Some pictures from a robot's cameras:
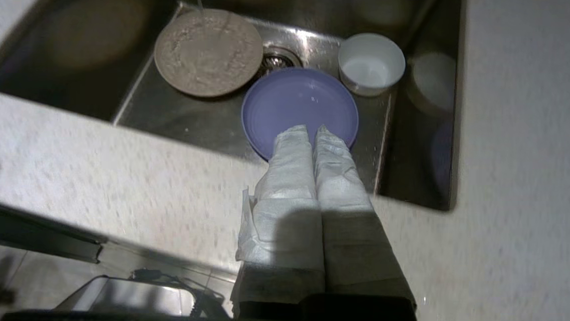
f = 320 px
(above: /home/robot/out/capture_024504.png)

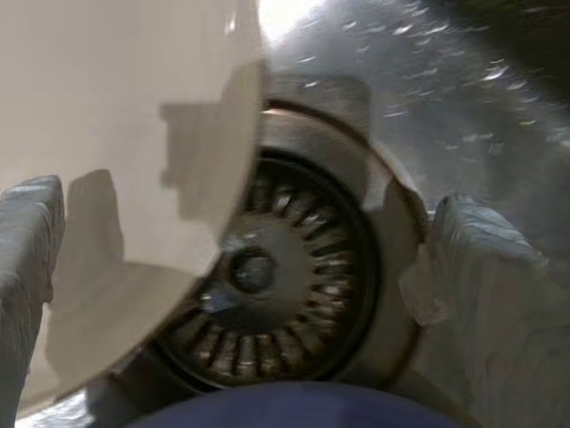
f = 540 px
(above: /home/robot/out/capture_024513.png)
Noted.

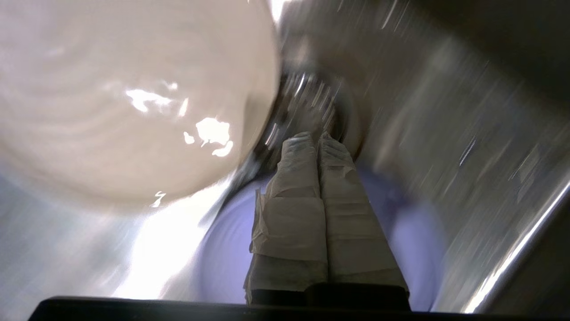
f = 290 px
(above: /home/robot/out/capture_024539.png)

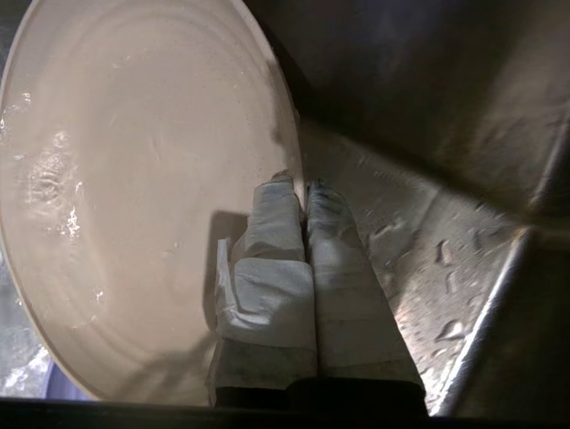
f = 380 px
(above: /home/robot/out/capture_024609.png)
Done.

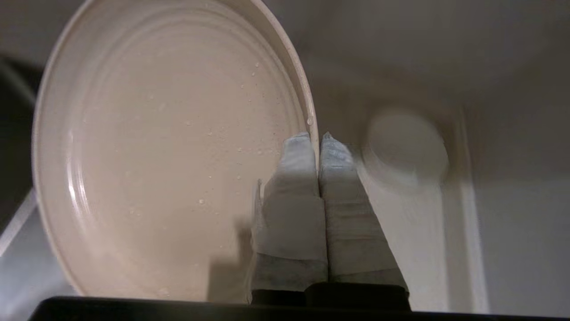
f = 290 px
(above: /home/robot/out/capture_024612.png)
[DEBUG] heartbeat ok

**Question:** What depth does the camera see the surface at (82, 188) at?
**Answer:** 17.1 centimeters

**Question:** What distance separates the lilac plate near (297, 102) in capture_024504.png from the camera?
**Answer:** 55.7 centimeters

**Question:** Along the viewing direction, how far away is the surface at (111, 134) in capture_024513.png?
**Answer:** 14.1 centimeters

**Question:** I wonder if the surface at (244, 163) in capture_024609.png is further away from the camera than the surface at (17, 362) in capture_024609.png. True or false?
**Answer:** false

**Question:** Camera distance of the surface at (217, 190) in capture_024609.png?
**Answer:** 15.8 centimeters

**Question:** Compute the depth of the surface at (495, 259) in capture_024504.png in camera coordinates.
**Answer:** 26.7 centimeters

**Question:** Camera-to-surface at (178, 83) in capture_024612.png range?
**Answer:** 16.1 centimeters

